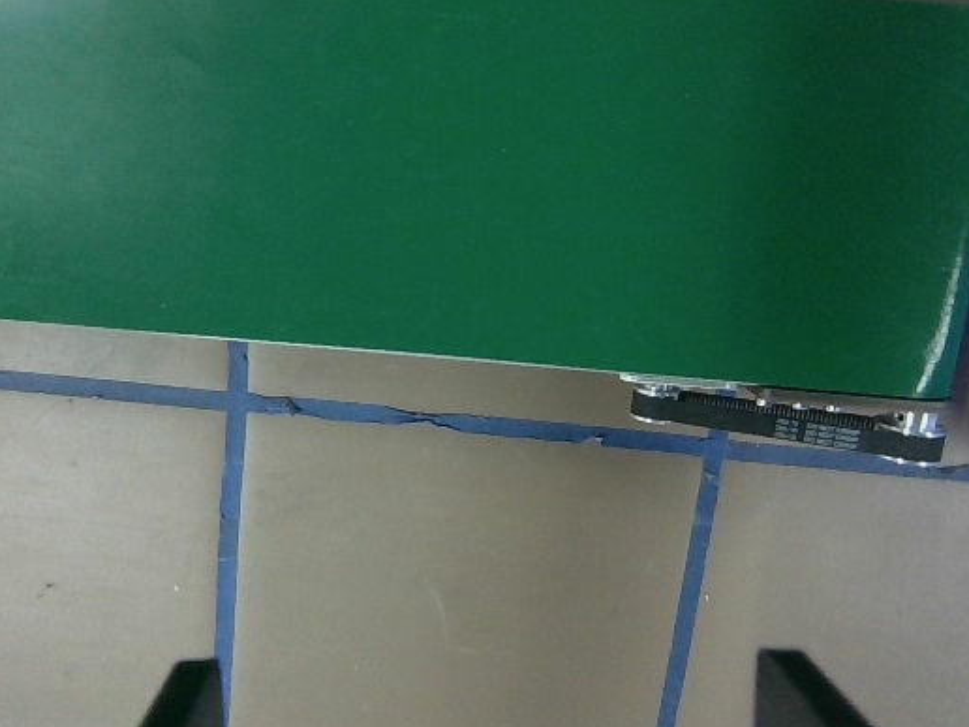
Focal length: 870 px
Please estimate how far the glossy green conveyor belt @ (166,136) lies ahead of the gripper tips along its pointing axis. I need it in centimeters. 18.7 cm
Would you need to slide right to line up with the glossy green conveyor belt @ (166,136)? no
